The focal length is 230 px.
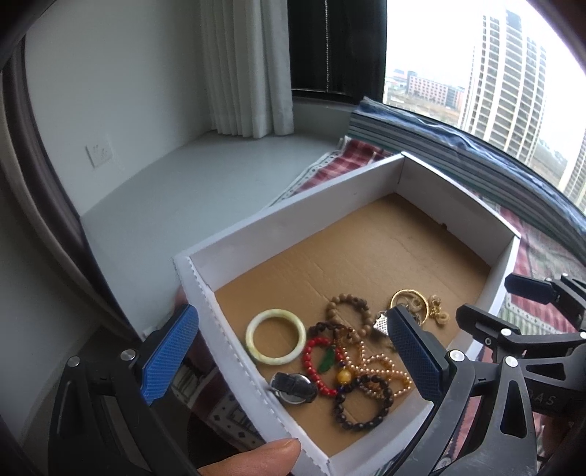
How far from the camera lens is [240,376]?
158mm

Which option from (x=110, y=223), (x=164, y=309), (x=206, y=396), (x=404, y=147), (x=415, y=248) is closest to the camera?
(x=206, y=396)

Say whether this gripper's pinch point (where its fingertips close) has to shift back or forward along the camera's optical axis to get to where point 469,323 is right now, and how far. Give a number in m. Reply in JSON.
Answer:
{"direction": "back", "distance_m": 0.024}

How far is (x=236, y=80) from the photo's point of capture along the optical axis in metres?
0.60

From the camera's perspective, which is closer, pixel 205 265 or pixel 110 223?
pixel 205 265

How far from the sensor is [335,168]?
555mm

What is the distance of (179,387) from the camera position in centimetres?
22.3

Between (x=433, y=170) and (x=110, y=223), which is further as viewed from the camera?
(x=110, y=223)

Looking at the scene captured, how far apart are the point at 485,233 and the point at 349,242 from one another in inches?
11.00

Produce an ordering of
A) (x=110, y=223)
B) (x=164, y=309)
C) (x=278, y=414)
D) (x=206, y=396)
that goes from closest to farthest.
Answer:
(x=278, y=414) < (x=206, y=396) < (x=164, y=309) < (x=110, y=223)

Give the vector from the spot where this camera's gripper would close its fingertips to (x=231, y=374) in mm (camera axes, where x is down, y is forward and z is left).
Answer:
(73, 29, 49)

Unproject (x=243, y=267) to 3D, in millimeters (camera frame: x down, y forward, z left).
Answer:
(37, 335, 72)

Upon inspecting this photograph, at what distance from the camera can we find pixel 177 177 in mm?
592

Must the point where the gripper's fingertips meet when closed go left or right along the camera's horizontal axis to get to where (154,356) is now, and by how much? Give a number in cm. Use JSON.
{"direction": "left", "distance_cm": 5.1}

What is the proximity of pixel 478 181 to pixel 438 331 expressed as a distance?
495mm

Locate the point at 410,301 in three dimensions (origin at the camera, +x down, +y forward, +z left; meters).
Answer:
(0.087, 0.296, -0.177)

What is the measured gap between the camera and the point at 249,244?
310 mm

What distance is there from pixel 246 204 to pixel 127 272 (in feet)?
0.97

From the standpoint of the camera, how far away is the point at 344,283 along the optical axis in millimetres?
327

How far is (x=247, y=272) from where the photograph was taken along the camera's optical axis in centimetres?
34.6

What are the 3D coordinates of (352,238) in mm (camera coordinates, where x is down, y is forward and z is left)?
(-7, 387, -107)

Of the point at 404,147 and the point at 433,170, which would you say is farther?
the point at 404,147

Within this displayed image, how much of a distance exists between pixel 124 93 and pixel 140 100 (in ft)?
0.24

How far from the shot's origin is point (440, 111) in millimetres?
547

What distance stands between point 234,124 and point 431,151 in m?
0.68

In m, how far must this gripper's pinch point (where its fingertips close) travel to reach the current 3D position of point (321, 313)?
0.18

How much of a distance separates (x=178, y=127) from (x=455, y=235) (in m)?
0.95
